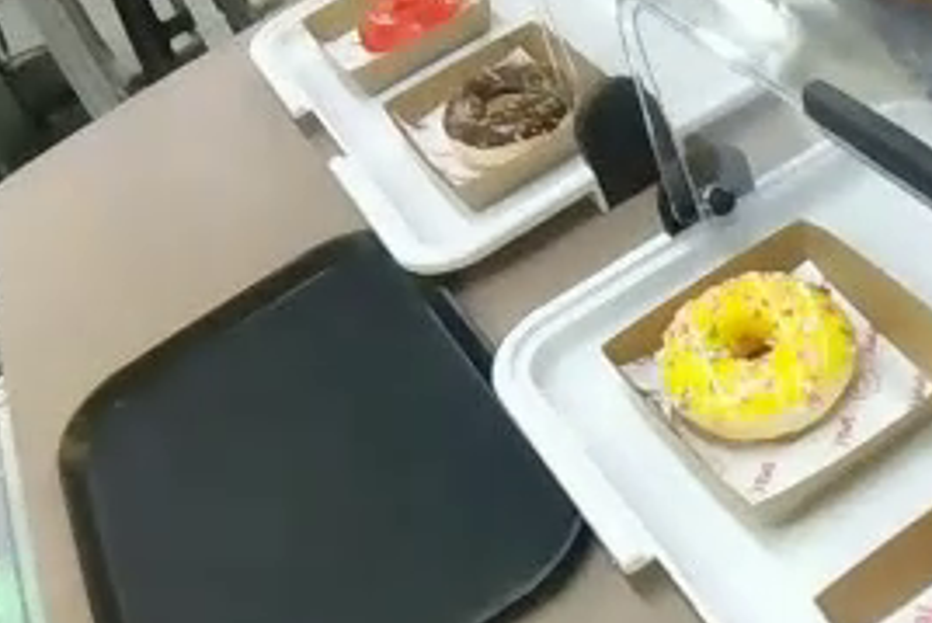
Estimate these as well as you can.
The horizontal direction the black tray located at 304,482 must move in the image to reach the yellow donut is right.
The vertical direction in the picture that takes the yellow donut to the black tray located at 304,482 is down.
